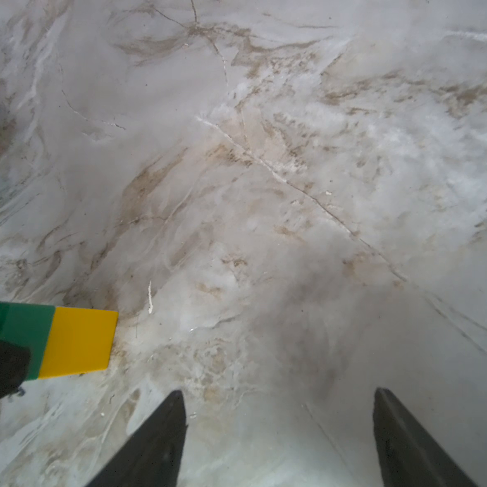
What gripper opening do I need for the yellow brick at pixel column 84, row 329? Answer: 0.033 m
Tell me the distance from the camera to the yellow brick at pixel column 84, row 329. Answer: 0.150 m
